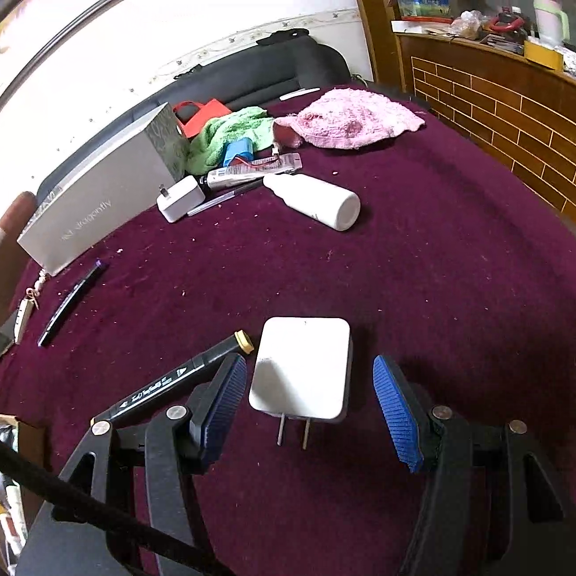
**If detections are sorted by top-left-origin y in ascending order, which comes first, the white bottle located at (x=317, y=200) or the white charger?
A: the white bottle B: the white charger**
A: the white bottle

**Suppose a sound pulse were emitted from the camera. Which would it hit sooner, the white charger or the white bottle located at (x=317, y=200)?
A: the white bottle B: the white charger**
B: the white charger

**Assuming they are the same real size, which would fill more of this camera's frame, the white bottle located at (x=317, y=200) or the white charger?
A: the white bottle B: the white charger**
B: the white charger

